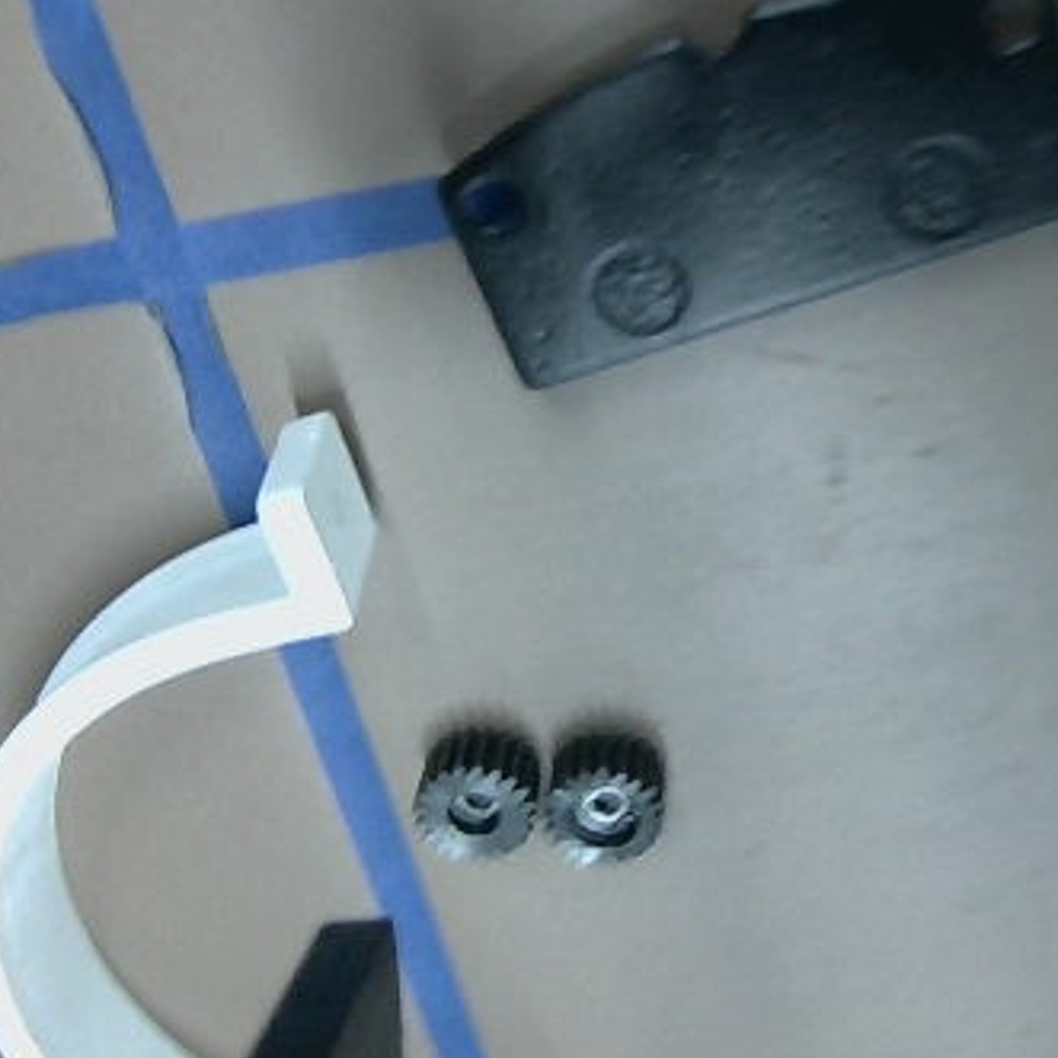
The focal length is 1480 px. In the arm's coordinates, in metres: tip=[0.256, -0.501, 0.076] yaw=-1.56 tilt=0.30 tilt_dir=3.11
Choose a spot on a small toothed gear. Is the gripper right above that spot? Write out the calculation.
Small toothed gear: at (481, 778)
Going straight down, the gripper lands at: (811, 539)
Gap right in the image ≈ -0.057 m
Gap up in the image ≈ -0.040 m
Image right, in the arm's axes = (cos(yaw), sin(yaw)) = (cos(-1.56), sin(-1.56)) = (0.011, -1.000)
Image up, in the arm's axes = (-sin(yaw), cos(yaw)) = (1.000, 0.011)
Move = gap right · image right + gap up · image up = -0.057 · (0.011, -1.000) + (-0.040) · (1.000, 0.011) = (-0.041, 0.057) m
Goal = tip + move = (0.256, -0.501) + (-0.041, 0.057) = (0.215, -0.444) m
Distance to move = √((-0.041)² + 0.057²) = 0.070 m
Lined up (within 0.02 m)? 0.070 ≥ 0.02, so no
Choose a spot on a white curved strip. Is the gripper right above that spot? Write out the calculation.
White curved strip: at (276, 583)
Going straight down, the gripper lands at: (811, 539)
Gap right in the image ≈ -0.083 m
Gap up in the image ≈ 0.004 m
Image right, in the arm's axes = (cos(yaw), sin(yaw)) = (cos(-1.56), sin(-1.56)) = (0.011, -1.000)
Image up, in the arm's axes = (-sin(yaw), cos(yaw)) = (1.000, 0.011)
Move = gap right · image right + gap up · image up = -0.083 · (0.011, -1.000) + 0.004 · (1.000, 0.011) = (0.003, 0.083) m
Goal = tip + move = (0.256, -0.501) + (0.003, 0.083) = (0.259, -0.418) m
Distance to move = √(0.003² + 0.083²) = 0.083 m
Lined up (within 0.02 m)? 0.083 ≥ 0.02, so no
